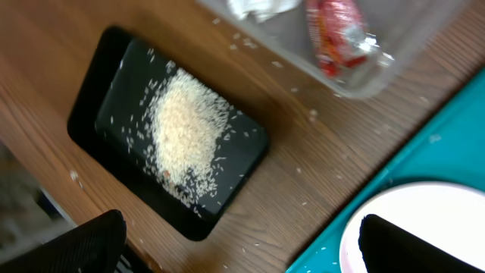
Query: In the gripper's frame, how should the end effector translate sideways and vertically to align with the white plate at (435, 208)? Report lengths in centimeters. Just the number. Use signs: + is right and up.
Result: (21, -11)
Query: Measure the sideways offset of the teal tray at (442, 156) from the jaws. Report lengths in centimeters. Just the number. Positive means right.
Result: 22
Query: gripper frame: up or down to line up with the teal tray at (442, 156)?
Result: down
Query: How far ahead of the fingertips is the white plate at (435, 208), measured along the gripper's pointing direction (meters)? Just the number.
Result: 0.13
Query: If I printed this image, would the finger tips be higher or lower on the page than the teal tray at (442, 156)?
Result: lower
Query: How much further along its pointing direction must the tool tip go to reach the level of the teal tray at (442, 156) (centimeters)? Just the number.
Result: 16
